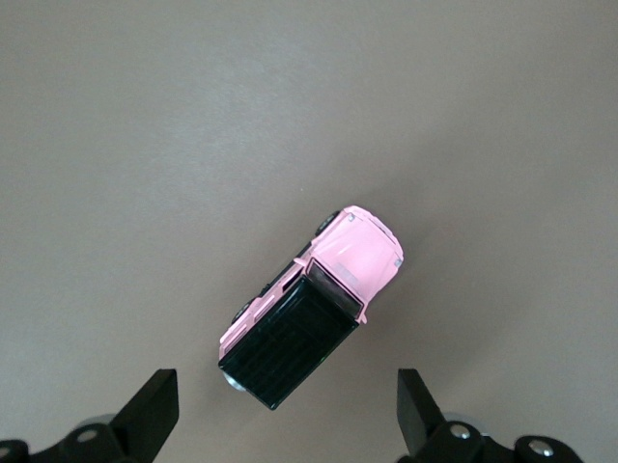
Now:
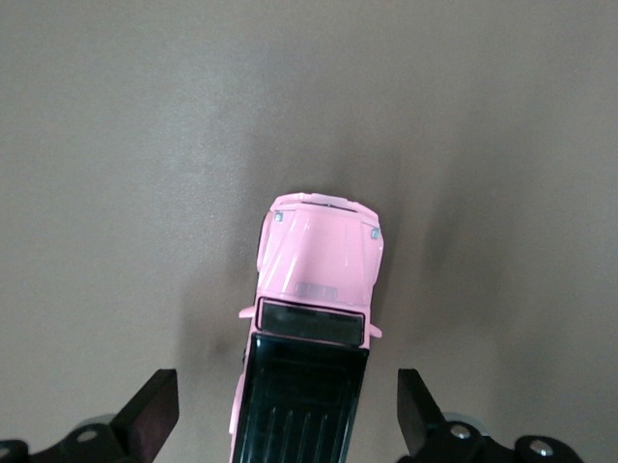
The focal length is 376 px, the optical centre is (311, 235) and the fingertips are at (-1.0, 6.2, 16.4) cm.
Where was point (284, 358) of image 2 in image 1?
[312, 299]
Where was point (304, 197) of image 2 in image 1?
[370, 216]
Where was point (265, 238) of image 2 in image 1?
[333, 225]
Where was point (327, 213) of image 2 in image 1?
[378, 233]
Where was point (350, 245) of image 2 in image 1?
[380, 260]
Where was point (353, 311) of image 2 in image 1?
[359, 299]
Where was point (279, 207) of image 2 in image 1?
[354, 213]
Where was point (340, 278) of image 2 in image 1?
[363, 275]
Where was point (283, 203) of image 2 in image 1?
[357, 211]
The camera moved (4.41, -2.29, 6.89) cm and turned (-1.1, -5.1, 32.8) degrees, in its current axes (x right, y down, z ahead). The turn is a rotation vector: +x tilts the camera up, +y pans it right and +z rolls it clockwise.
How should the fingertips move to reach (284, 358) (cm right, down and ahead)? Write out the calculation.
In image 1: (312, 299)
Lens distortion: small
Without the rotation = (312, 299) rotated by (1.1, 5.1, -32.8) degrees = (376, 272)
Shift in x = 376 - 284 = 92 px
Pixels from centre = 376 - 311 = 65 px
Depth = (focal length × move right - pixels from centre × move ahead) / shift = (376 × 4.41 - 65 × 6.89) / 92 = (1658.16 - 447.85) / 92 = 1210.31 / 92 = 13.2 cm
Right of the camera = (x - centre x) × depth / focal length = (284 - 311) × 13.2 / 376 = -0.9 cm
Down from the camera = (y - centre y) × depth / focal length = (358 - 235) × 13.2 / 376 = 4.3 cm
Offset = (right, down, depth) - fingertips = (-0.9, 4.3, 13.2) - (-1.0, 6.2, 16.4) = (0.1, -1.9, -3.2) cm
Would closing now pinch that exact spot? no
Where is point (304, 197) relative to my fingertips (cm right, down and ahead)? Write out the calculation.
In image 1: (370, 216)
Lens distortion: small
Without the rotation = (370, 216) rotated by (1.1, 5.1, -32.8) degrees = (381, 170)
Shift in x = 381 - 304 = 77 px
Pixels from centre = 381 - 311 = 70 px
Depth = (focal length × move right - pixels from centre × move ahead) / shift = (376 × 4.41 - 70 × 6.89) / 77 = (1658.16 - 482.3) / 77 = 1175.86 / 77 = 15.3 cm
Right of the camera = (x - centre x) × depth / focal length = (304 - 311) × 15.3 / 376 = -0.3 cm
Down from the camera = (y - centre y) × depth / focal length = (197 - 235) × 15.3 / 376 = -1.5 cm
Offset = (right, down, depth) - fingertips = (-0.3, -1.5, 15.3) - (-1.0, 6.2, 16.4) = (0.7, -7.7, -1.1) cm
Would closing now pinch that exact spot? no
